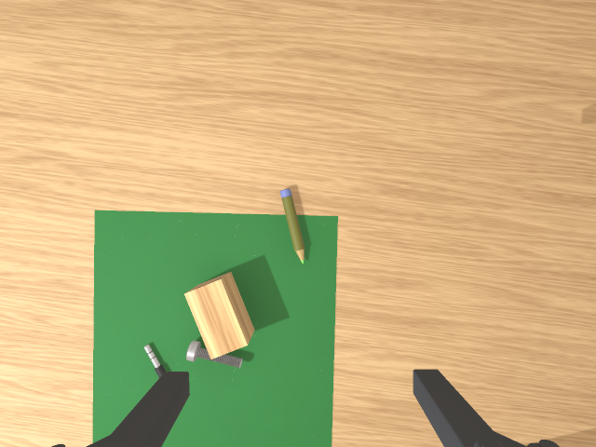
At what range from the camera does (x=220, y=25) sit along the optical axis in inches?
16.80

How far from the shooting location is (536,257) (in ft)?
1.390

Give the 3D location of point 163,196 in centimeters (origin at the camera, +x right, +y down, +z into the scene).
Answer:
(-16.4, -3.2, 43.4)

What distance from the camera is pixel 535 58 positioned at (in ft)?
1.370

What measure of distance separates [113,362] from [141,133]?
28.4 cm

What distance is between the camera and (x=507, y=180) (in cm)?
42.2

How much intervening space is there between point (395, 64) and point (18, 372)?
59.6cm

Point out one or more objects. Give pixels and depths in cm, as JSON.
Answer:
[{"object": "plug", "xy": [155, 361], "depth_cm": 43.1}, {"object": "marker", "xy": [292, 223], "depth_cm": 41.7}, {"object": "block", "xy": [220, 315], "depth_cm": 38.4}, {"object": "bolt", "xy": [202, 353], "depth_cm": 42.2}]

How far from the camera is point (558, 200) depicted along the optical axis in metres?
0.421

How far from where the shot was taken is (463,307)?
0.428 meters

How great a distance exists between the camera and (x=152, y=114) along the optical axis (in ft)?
1.417

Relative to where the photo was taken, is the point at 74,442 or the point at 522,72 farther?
the point at 74,442

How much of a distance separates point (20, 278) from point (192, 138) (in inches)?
10.89

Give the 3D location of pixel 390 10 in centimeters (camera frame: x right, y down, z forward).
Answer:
(10.9, -25.1, 42.1)

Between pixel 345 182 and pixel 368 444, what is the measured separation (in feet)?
1.053

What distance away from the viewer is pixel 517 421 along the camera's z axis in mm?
429

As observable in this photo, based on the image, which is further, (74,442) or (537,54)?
(74,442)
